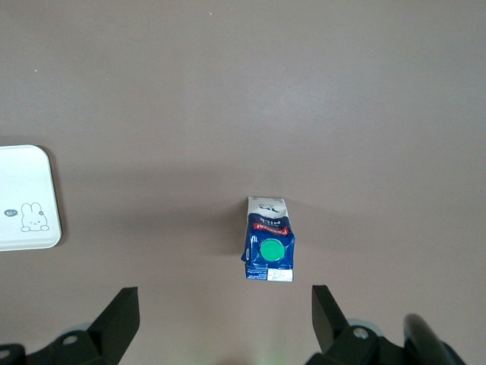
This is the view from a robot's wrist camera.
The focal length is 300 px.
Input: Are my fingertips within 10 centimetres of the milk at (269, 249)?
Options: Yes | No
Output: No
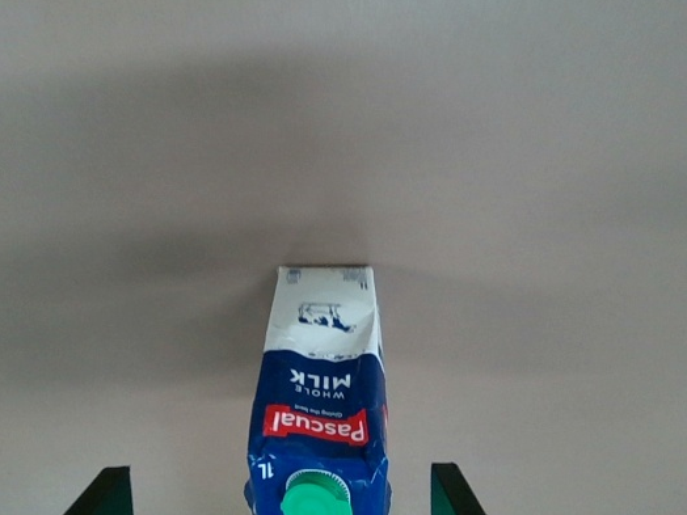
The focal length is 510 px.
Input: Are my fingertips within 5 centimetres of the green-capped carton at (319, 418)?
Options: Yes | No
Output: No
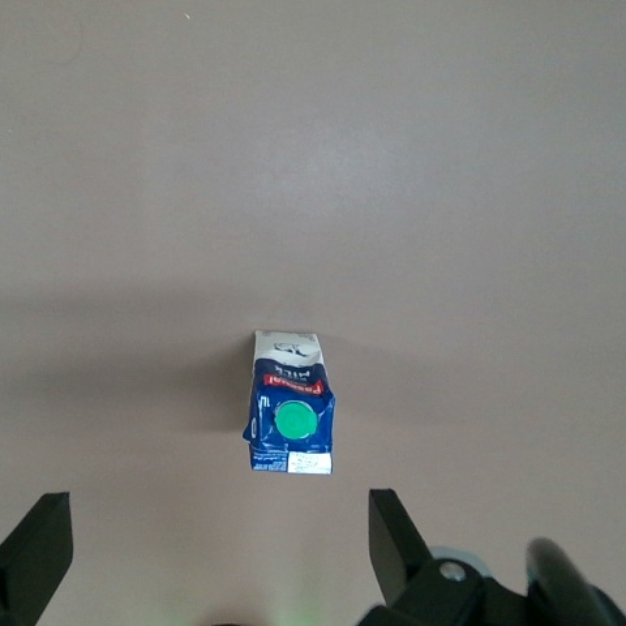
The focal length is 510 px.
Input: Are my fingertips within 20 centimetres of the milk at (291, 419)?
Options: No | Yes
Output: No
